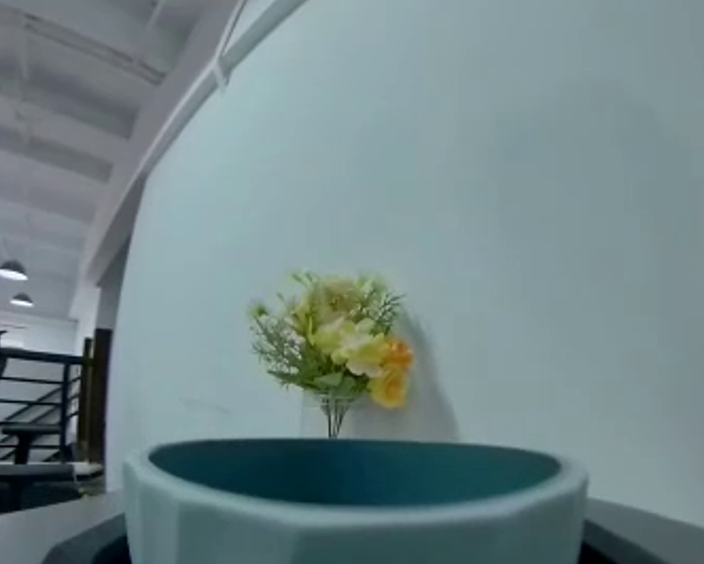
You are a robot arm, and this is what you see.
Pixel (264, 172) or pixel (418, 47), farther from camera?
Pixel (264, 172).
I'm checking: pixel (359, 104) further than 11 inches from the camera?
Yep.
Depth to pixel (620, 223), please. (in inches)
9.4 inches.
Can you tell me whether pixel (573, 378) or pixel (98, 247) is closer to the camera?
Pixel (573, 378).
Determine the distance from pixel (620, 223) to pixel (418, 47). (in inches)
16.9 inches.
